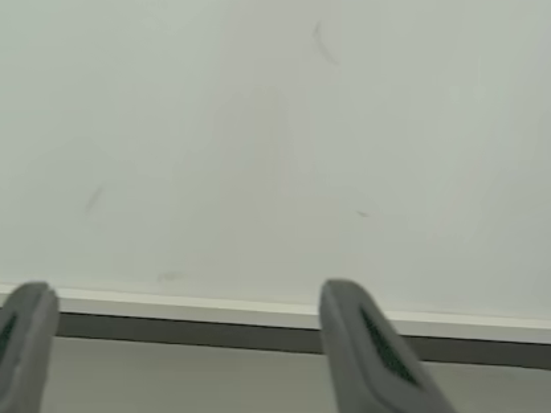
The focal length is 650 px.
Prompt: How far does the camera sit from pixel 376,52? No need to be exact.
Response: Around 60 cm

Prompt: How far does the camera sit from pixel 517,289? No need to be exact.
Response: Around 76 cm

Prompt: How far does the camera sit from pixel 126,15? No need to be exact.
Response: Around 56 cm

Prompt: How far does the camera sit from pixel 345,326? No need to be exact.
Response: Around 10 cm

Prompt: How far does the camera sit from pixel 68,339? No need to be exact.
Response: Around 74 cm

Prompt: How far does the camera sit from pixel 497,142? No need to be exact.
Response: Around 66 cm

